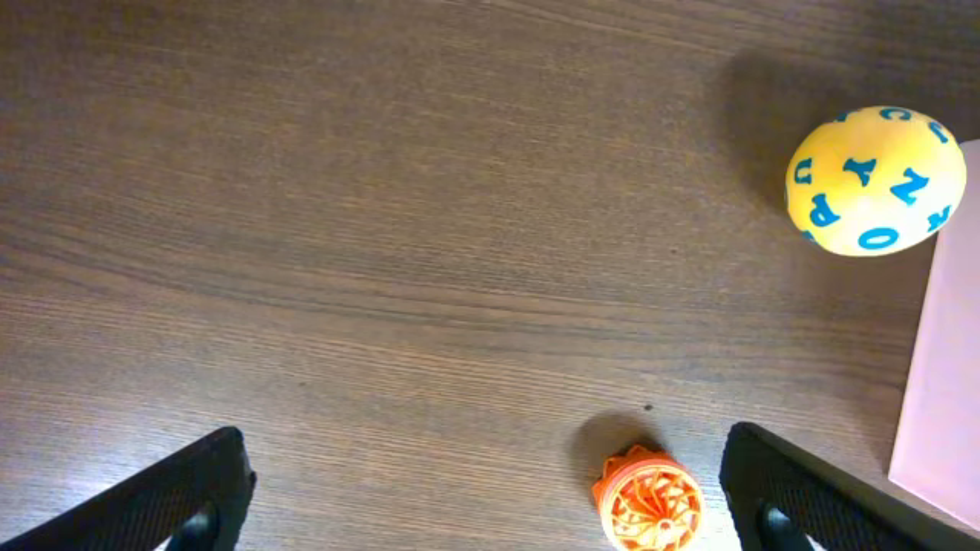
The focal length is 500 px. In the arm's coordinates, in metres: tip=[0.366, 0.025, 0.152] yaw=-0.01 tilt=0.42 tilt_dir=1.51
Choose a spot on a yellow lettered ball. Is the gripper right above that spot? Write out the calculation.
Yellow lettered ball: at (876, 175)
Where the gripper would land: (481, 328)
Error right in the image ≈ 0.159 m
Error up in the image ≈ 0.073 m
Image right, in the arm's axes = (cos(yaw), sin(yaw)) = (cos(-0.01), sin(-0.01)) = (1.000, -0.010)
Image up, in the arm's axes = (-sin(yaw), cos(yaw)) = (0.010, 1.000)
Move = error right · image right + error up · image up = 0.159 · (1.000, -0.010) + 0.073 · (0.010, 1.000) = (0.160, 0.071) m
Goal = tip + move = (0.366, 0.025) + (0.160, 0.071) = (0.526, 0.096) m
Length of the move = √(0.160² + 0.071²) = 0.175 m
Lined up (within 0.02 m)? 0.175 ≥ 0.02, so no
